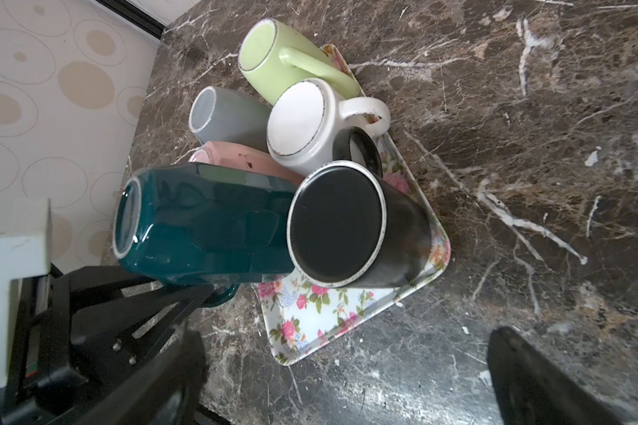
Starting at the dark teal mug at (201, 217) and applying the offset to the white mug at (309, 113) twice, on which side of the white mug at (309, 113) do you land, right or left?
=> right
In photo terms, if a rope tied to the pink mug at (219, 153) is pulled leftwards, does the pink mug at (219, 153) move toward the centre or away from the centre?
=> away from the centre
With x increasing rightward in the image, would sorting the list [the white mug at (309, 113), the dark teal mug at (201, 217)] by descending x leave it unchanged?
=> yes
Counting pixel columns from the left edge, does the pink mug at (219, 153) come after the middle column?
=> no
